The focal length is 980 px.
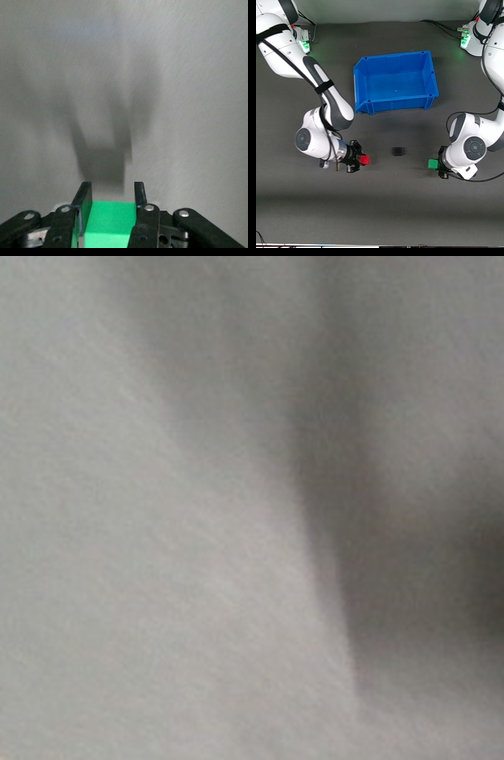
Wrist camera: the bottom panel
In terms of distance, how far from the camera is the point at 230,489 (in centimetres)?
18.6

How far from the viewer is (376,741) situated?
0.695 ft

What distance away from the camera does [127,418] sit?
0.182 metres

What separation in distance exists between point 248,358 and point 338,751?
9.2cm

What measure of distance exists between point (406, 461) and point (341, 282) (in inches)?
1.32

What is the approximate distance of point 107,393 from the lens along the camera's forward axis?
181mm

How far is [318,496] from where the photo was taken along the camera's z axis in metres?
0.183

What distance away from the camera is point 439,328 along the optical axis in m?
0.165

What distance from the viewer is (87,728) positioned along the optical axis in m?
0.219

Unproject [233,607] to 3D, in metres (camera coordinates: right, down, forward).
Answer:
(-0.003, 0.020, 0.199)

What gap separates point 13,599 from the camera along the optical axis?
20.4 cm

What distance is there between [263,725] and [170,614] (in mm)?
34

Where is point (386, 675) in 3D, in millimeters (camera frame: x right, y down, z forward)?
(28, 35, 202)

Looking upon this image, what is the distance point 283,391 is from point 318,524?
0.027 meters

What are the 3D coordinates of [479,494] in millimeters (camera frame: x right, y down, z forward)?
(42, -3, 178)

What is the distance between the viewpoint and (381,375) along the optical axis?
0.560 ft
